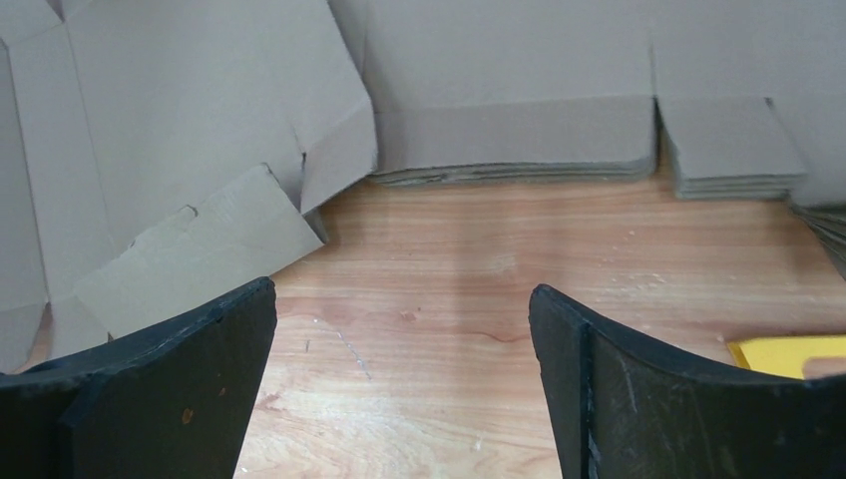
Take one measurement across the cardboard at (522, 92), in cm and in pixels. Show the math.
Real size ≈ 16.9 cm
Edges: (370, 92), (651, 92)
Size in the image = 651 − 370 = 281 px
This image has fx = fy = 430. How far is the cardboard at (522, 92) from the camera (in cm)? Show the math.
Depth = focal length × real size / size in the image = 430 × 16.9 / 281 = 25.9 cm
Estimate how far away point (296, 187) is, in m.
0.30
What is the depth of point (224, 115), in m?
0.33
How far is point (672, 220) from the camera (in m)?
0.24
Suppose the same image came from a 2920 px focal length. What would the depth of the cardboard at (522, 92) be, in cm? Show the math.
Depth = focal length × real size / size in the image = 2920 × 16.9 / 281 = 175.6 cm
